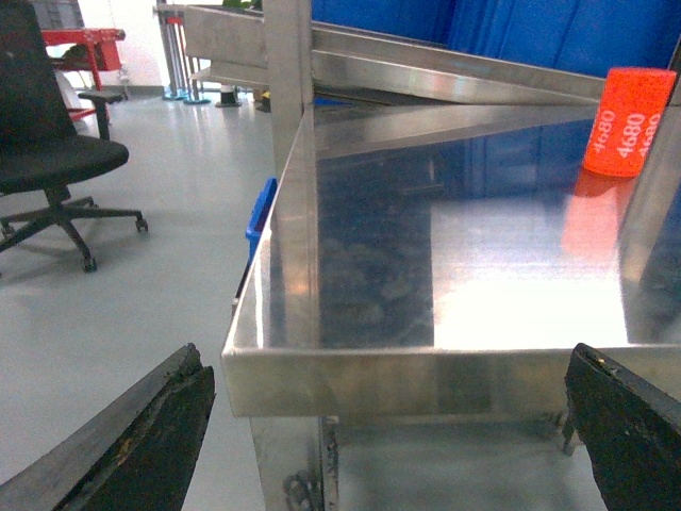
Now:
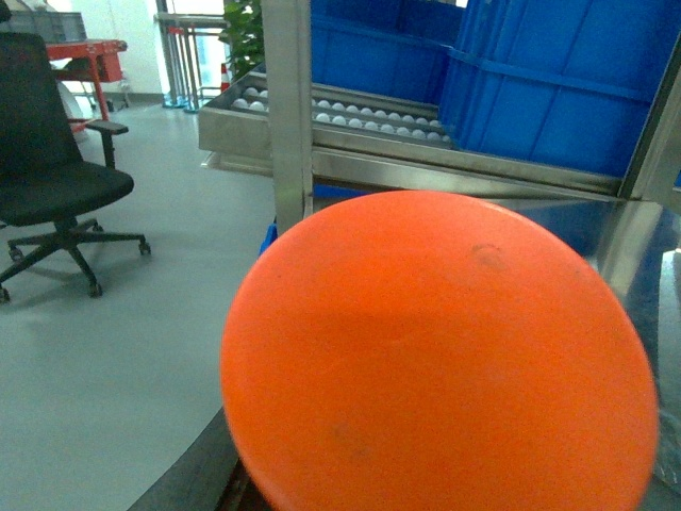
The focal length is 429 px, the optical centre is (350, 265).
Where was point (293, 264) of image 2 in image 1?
moved
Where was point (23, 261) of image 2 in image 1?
[15, 235]
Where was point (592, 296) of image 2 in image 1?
moved
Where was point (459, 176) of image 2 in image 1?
[476, 81]
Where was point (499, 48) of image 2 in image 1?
out of view
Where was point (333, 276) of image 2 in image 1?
moved
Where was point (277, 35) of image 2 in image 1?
out of view
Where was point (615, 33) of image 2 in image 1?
out of view
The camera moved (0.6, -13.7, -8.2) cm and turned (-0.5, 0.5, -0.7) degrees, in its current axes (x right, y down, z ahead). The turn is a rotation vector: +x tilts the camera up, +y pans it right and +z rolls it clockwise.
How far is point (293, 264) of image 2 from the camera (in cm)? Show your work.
Same point in image 1: it moved, so can't triangulate
Estimated depth ≈ 7.3 cm
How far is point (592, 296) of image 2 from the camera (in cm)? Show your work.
Same point in image 1: it moved, so can't triangulate
Estimated depth ≈ 6.8 cm
